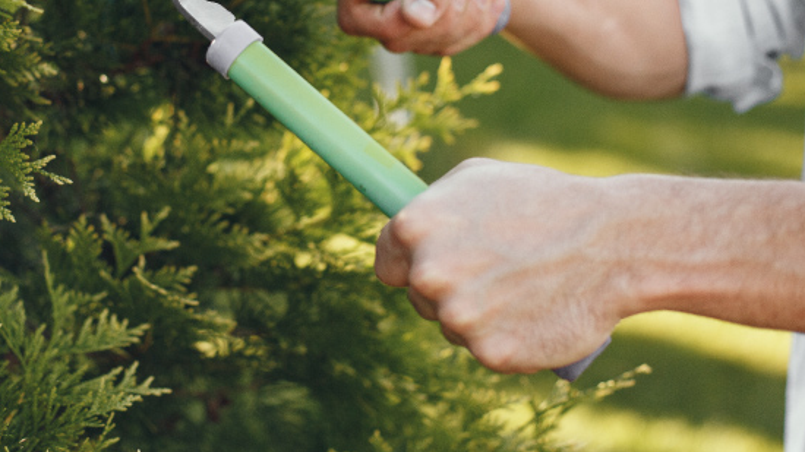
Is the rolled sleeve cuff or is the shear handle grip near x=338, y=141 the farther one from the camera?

Probably the rolled sleeve cuff.

